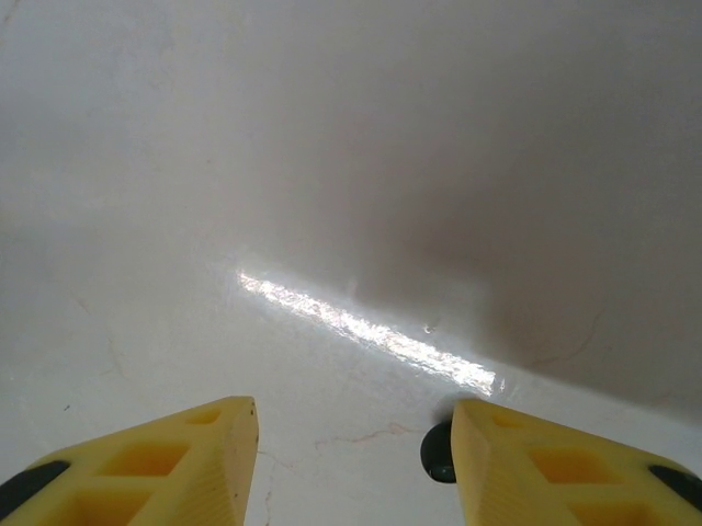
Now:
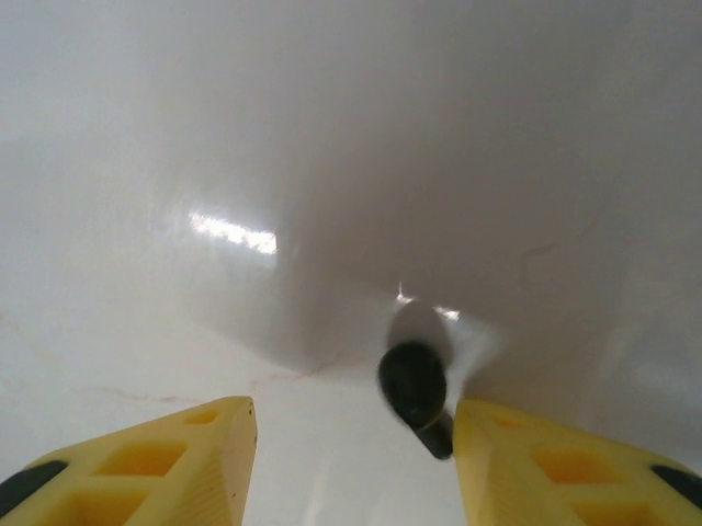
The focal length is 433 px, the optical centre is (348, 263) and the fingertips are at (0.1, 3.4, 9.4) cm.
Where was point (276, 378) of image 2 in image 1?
[335, 440]
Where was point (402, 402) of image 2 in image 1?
[436, 464]
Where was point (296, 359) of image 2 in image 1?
[353, 426]
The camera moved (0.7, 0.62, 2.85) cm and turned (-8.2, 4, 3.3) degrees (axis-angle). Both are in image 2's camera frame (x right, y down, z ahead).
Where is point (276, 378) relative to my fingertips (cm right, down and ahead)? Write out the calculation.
Same point in image 1: (335, 440)
Lens distortion: small
With the camera's turn undone = (335, 440) rotated by (8.2, -4, -3.3) degrees = (314, 373)
Disparity in x = 314 − 276 = 38 px
Pixels from centre = 314 − 348 = -34 px
Depth = (focal length × move right − pixels from centre × move ahead) / disparity = (433 × 0.7 − (-34) × 2.85) / 38 = (303.1 − (-96.9)) / 38 = 400 / 38 = 10.5 cm
Right of the camera = (x − centre x) × depth / focal length = (276 − 348) × 10.5 / 433 = -1.7 cm
Down from the camera = (y − centre y) × depth / focal length = (378 − 263) × 10.5 / 433 = 2.8 cm
From the fingertips = (right, down, depth) − fingertips = (-1.7, 2.8, 10.5) − (0.1, 3.4, 9.4) = (-1.8, -0.6, 1.1) cm
Between the fingers? maybe
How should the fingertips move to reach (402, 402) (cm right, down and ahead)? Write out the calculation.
Same point in image 1: (436, 464)
Lens distortion: too large to triangulate
Estimated depth ≈ 8.0 cm
Right of the camera = (x − centre x) × depth / focal length = (402 − 348) × 8.0 / 433 = 1.0 cm
Down from the camera = (y − centre y) × depth / focal length = (402 − 263) × 8.0 / 433 = 2.6 cm
From the fingertips = (right, down, depth) − fingertips = (1.0, 2.6, 8.0) − (0.1, 3.4, 9.4) = (0.9, -0.8, -1.4) cm
Between the fingers? maybe
